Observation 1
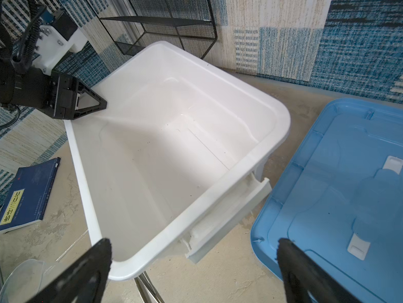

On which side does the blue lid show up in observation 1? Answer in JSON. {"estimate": "right"}
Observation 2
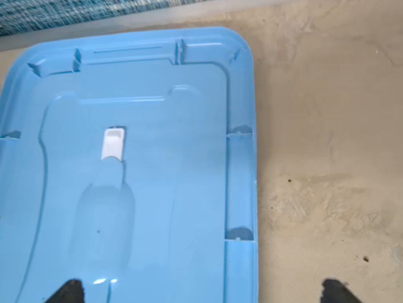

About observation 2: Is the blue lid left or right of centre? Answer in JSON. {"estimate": "left"}
